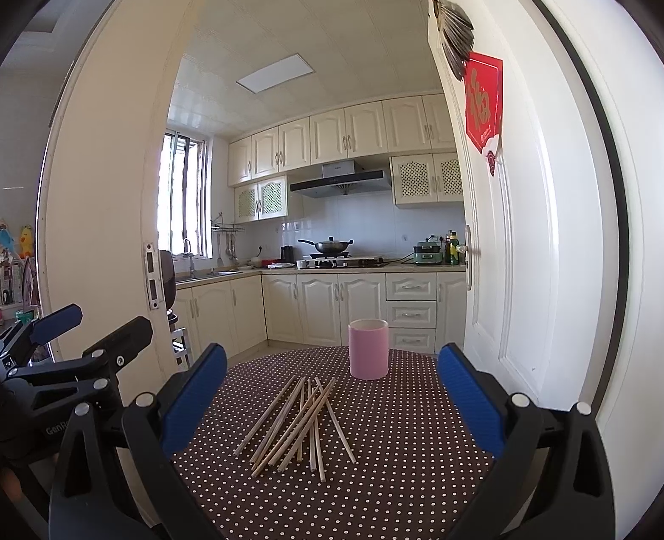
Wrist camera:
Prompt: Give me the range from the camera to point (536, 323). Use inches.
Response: approximately 15.9 in

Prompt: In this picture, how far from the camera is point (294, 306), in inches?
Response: approximately 91.3 in

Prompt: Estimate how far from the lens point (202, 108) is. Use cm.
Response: approximately 183.4 cm

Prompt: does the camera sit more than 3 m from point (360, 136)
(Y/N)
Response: N

